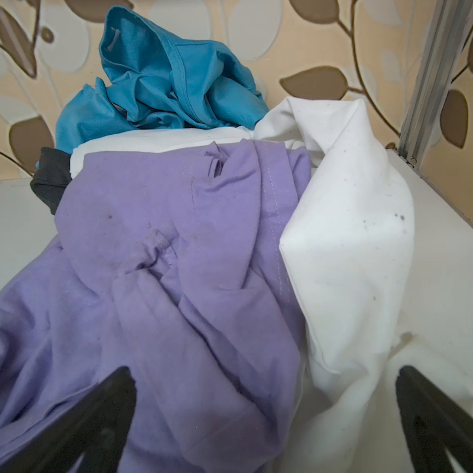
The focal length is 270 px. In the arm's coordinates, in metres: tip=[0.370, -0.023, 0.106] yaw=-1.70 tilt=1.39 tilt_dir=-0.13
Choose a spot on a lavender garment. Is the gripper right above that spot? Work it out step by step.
Lavender garment: pixel (155, 288)
Spot straight below the gripper: (262, 428)
Error right in the image ≈ -0.061 m
Error up in the image ≈ 0.060 m
Image right, in the arm's axes = (cos(yaw), sin(yaw)) = (cos(-1.70), sin(-1.70)) = (-0.129, -0.992)
Image up, in the arm's axes = (-sin(yaw), cos(yaw)) = (0.992, -0.129)
Move = error right × image right + error up × image up = -0.061 × (-0.129, -0.992) + 0.060 × (0.992, -0.129) = (0.067, 0.053) m
Target = tip + move = (0.370, -0.023) + (0.067, 0.053) = (0.437, 0.030) m
Length of the move = √(0.067² + 0.053²) = 0.085 m
Lined up (within 0.02 m)? 0.085 ≥ 0.02, so no
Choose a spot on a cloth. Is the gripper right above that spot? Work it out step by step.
Cloth: pixel (50, 179)
Spot straight below the gripper: (262, 428)
Error right in the image ≈ -0.209 m
Error up in the image ≈ 0.197 m
Image right, in the arm's axes = (cos(yaw), sin(yaw)) = (cos(-1.70), sin(-1.70)) = (-0.129, -0.992)
Image up, in the arm's axes = (-sin(yaw), cos(yaw)) = (0.992, -0.129)
Move = error right × image right + error up × image up = -0.209 × (-0.129, -0.992) + 0.197 × (0.992, -0.129) = (0.222, 0.182) m
Target = tip + move = (0.370, -0.023) + (0.222, 0.182) = (0.592, 0.159) m
Length of the move = √(0.222² + 0.182²) = 0.287 m
Lined up (within 0.02 m)? 0.287 ≥ 0.02, so no
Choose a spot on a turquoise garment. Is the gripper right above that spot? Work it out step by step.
Turquoise garment: pixel (182, 82)
Spot straight below the gripper: (262, 428)
Error right in the image ≈ -0.082 m
Error up in the image ≈ 0.275 m
Image right, in the arm's axes = (cos(yaw), sin(yaw)) = (cos(-1.70), sin(-1.70)) = (-0.129, -0.992)
Image up, in the arm's axes = (-sin(yaw), cos(yaw)) = (0.992, -0.129)
Move = error right × image right + error up × image up = -0.082 × (-0.129, -0.992) + 0.275 × (0.992, -0.129) = (0.283, 0.046) m
Target = tip + move = (0.370, -0.023) + (0.283, 0.046) = (0.653, 0.023) m
Length of the move = √(0.283² + 0.046²) = 0.287 m
Lined up (within 0.02 m)? 0.287 ≥ 0.02, so no
